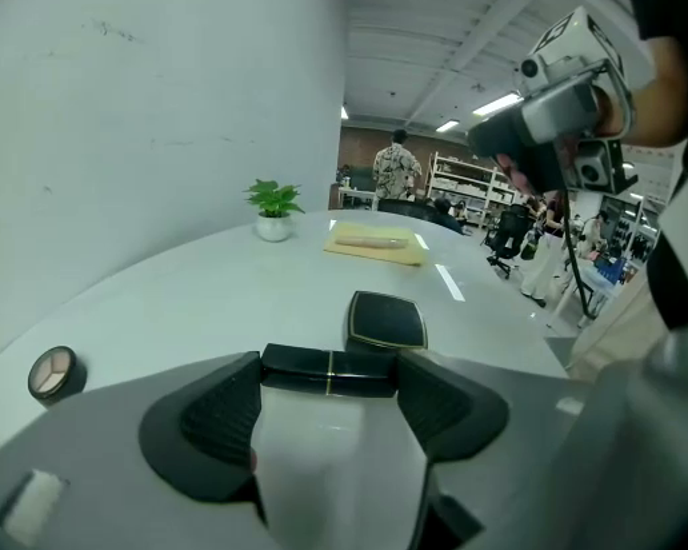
Camera distance of the spot at 388,401? [cm] Tell me briefly. That's 12.5cm.
Quick one: the spot at 251,242 nearer the lens than the spot at 416,367? (Y/N) N
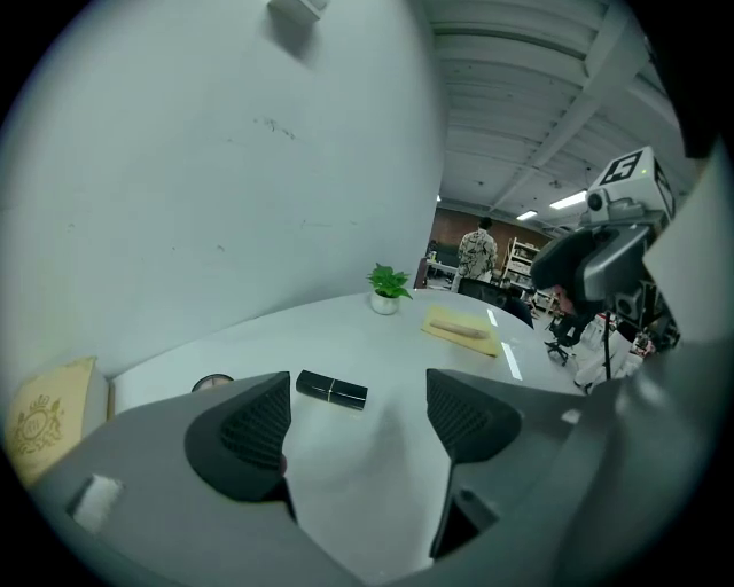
Camera distance of the spot at 247,153? [cm] Tell me briefly. That's 17.3cm.
Quick one: the spot at 377,201 nearer the lens than the spot at 496,150? (Y/N) Y
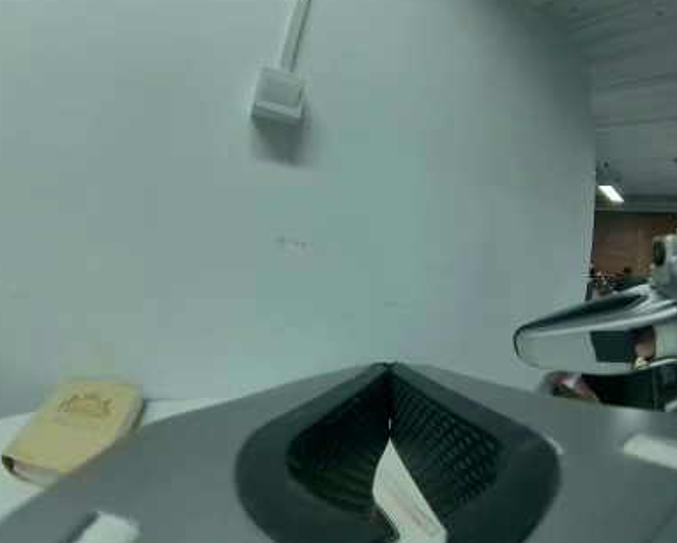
Camera distance of the spot at 467,411? [cm] Tell me briefly. That's 6.8cm.
Quick one: the spot at 322,349 nearer the lens than the spot at 205,122? (Y/N) N
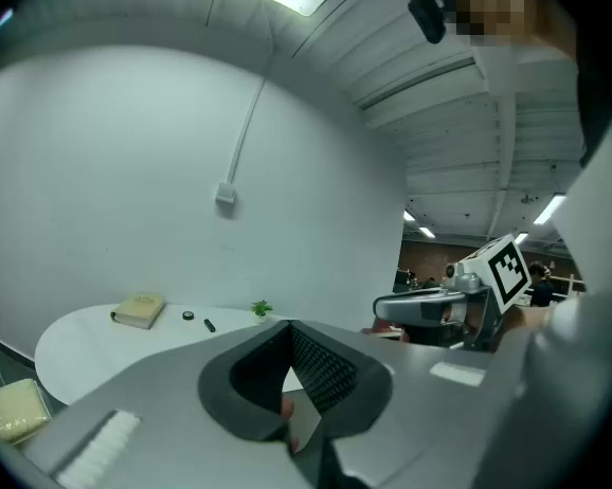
Camera distance of the spot at 290,101? [cm] Tell me briefly. That's 85.4cm.
